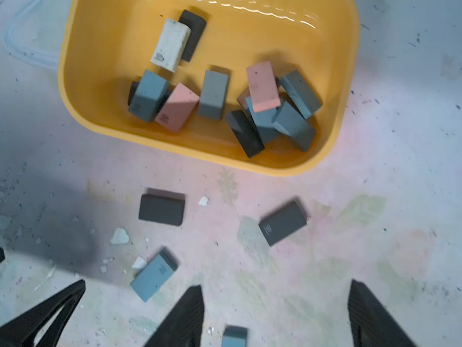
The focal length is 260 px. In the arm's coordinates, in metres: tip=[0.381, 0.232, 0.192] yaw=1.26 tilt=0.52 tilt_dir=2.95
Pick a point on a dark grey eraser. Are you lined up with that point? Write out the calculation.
Dark grey eraser: pixel (288, 219)
Spot straight below the gripper: (282, 208)
Error right in the image: about 0.007 m
Error up in the image: about -0.011 m
Image right, in the arm's axes = (cos(yaw), sin(yaw)) = (cos(1.26), sin(1.26)) = (0.306, 0.952)
Image up, in the arm's axes = (-sin(yaw), cos(yaw)) = (-0.952, 0.306)
Move = error right * image right + error up * image up = 0.007 * (0.306, 0.952) + (-0.011) * (-0.952, 0.306) = (0.013, 0.003) m
New position = tip + move = (0.381, 0.232) + (0.013, 0.003) = (0.394, 0.235) m
Length of the move = sqrt(0.013^2 + 0.003^2) = 0.013 m
Lined up (within 0.02 m)? 0.013 < 0.02, so yes
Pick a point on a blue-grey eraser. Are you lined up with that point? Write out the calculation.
Blue-grey eraser: pixel (301, 93)
Spot straight below the gripper: (282, 208)
Error right in the image: about 0.019 m
Error up in the image: about 0.107 m
Image right, in the arm's axes = (cos(yaw), sin(yaw)) = (cos(1.26), sin(1.26)) = (0.306, 0.952)
Image up, in the arm's axes = (-sin(yaw), cos(yaw)) = (-0.952, 0.306)
Move = error right * image right + error up * image up = 0.019 * (0.306, 0.952) + 0.107 * (-0.952, 0.306) = (-0.096, 0.051) m
New position = tip + move = (0.381, 0.232) + (-0.096, 0.051) = (0.285, 0.283) m
Length of the move = sqrt((-0.096)^2 + 0.051^2) = 0.109 m
Lined up (within 0.02 m)? 0.109 >= 0.02, so no
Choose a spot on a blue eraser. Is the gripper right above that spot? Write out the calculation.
Blue eraser: pixel (262, 117)
Spot straight below the gripper: (282, 208)
Error right in the image: about -0.018 m
Error up in the image: about 0.083 m
Image right, in the arm's axes = (cos(yaw), sin(yaw)) = (cos(1.26), sin(1.26)) = (0.306, 0.952)
Image up, in the arm's axes = (-sin(yaw), cos(yaw)) = (-0.952, 0.306)
Move = error right * image right + error up * image up = -0.018 * (0.306, 0.952) + 0.083 * (-0.952, 0.306) = (-0.085, 0.008) m
New position = tip + move = (0.381, 0.232) + (-0.085, 0.008) = (0.296, 0.240) m
Length of the move = sqrt((-0.085)^2 + 0.008^2) = 0.085 m
Lined up (within 0.02 m)? 0.085 >= 0.02, so no
